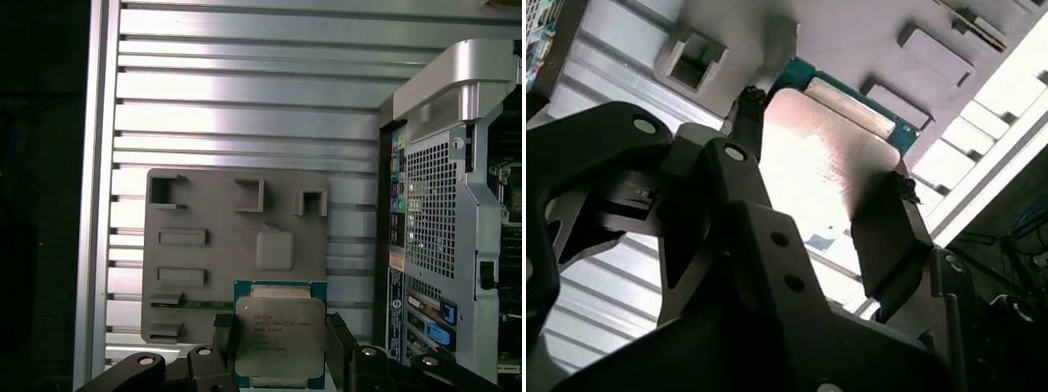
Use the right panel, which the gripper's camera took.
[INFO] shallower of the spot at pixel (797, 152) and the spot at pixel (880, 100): spot at pixel (797, 152)
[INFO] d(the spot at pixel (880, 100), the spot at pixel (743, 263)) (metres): 0.312
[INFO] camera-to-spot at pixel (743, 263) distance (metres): 0.081
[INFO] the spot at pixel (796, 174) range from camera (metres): 0.147
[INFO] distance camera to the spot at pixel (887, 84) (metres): 0.377
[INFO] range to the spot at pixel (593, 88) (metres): 0.390
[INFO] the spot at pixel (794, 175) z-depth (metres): 0.148
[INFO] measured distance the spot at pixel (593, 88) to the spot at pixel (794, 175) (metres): 0.297
